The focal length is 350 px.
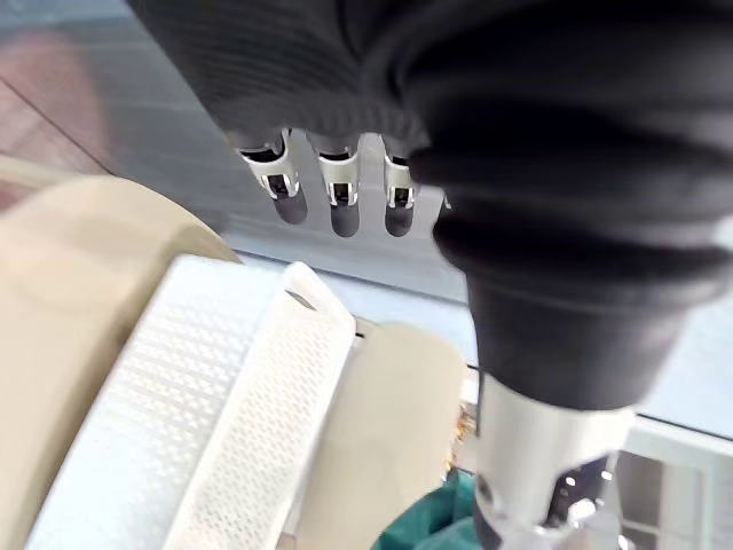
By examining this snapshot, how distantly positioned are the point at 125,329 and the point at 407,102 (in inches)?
16.45

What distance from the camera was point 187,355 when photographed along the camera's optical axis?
31.0 cm

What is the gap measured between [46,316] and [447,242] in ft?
1.260

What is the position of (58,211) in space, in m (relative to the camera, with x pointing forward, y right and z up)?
(0.292, -0.269, 0.064)

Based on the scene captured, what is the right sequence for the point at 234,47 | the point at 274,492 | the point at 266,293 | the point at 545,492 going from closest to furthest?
the point at 234,47 → the point at 545,492 → the point at 266,293 → the point at 274,492

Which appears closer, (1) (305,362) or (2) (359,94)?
(2) (359,94)

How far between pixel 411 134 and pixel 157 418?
0.335 meters

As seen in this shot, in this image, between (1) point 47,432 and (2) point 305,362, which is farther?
(2) point 305,362

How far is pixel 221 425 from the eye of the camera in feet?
0.950

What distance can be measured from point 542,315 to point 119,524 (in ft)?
1.233

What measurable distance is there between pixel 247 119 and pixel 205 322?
273mm

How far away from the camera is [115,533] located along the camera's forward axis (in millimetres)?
280

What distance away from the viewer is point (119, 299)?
0.357 m

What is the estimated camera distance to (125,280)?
35.8 cm

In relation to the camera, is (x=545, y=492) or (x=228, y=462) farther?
(x=228, y=462)

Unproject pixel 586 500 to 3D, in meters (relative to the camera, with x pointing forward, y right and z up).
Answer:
(0.078, 0.047, -0.048)

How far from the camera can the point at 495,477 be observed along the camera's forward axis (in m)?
0.092

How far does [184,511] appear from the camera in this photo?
0.275 meters

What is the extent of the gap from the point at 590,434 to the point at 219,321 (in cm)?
30.8

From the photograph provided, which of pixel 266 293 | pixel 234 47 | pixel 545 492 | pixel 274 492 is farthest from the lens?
pixel 274 492

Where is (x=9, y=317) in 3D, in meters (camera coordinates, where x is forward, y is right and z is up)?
(0.278, -0.298, -0.025)

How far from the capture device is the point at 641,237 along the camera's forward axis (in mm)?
55

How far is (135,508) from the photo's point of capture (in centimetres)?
28.3
